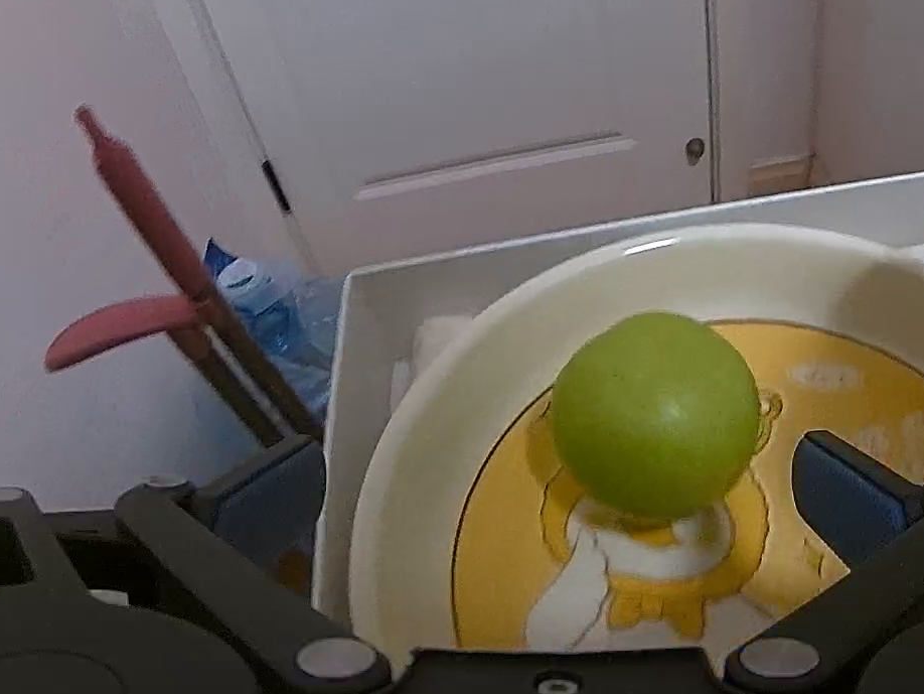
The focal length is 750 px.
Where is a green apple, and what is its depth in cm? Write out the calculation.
Location: (655, 407)
Edges: (584, 489), (730, 343)
Size in the image = √((730 - 584)² + (489 - 343)²) = 206 px
True size ≈ 5.2 cm
Distance from the camera = focal length · true size / size in the image = 750 · 5.2 / 206 = 18.9 cm
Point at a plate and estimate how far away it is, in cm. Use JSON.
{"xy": [476, 543], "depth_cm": 20.1}
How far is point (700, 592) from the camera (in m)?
0.185
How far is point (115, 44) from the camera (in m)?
0.858
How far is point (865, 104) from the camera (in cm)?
106.3
